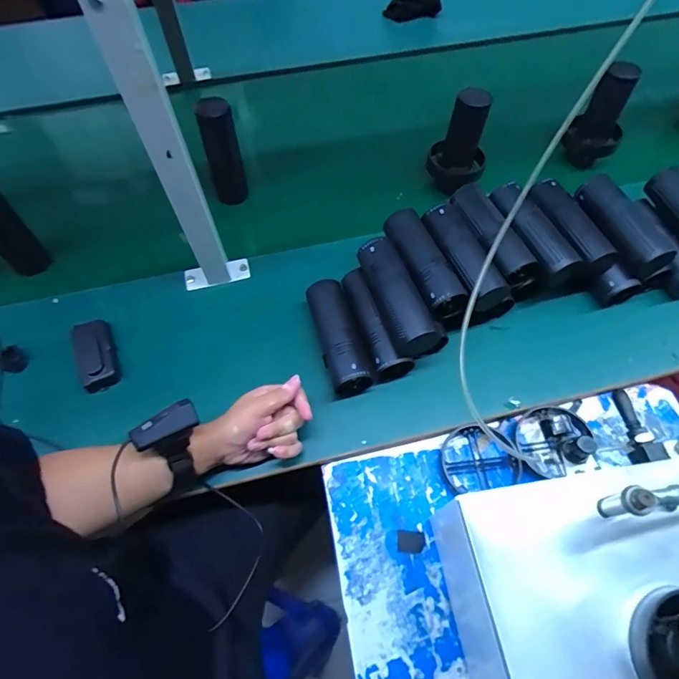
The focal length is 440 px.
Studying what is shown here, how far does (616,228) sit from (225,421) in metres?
0.597

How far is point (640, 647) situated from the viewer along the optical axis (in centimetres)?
35.1

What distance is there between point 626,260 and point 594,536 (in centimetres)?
41.7

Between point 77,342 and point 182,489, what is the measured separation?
0.884 feet

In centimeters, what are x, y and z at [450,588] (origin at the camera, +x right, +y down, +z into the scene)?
(12.9, 28.9, 51.7)

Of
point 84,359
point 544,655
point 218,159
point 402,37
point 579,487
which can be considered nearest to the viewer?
point 544,655

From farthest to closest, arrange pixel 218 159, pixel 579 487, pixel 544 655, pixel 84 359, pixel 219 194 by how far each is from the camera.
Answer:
pixel 219 194 → pixel 218 159 → pixel 84 359 → pixel 579 487 → pixel 544 655

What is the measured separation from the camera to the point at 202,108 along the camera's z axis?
0.674 meters

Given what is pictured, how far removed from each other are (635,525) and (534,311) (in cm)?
34.6

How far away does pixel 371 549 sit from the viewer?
1.762 ft

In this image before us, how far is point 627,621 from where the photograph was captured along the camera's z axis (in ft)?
1.190

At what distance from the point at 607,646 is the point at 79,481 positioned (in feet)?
1.645

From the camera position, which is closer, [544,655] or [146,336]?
[544,655]

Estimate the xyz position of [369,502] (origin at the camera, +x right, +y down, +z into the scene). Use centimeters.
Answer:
(3.8, 20.6, 56.2)

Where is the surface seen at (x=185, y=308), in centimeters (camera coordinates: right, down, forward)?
(-23.7, -4.8, 68.3)

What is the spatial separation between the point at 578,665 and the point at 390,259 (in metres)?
0.463

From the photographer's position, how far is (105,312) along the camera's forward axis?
2.165 ft

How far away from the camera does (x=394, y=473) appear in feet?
1.894

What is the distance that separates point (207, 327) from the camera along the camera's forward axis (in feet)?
2.209

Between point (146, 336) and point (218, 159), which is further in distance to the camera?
point (218, 159)

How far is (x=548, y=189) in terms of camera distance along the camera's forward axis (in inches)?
27.61

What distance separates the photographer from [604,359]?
645 millimetres

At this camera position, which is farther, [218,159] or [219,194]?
[219,194]
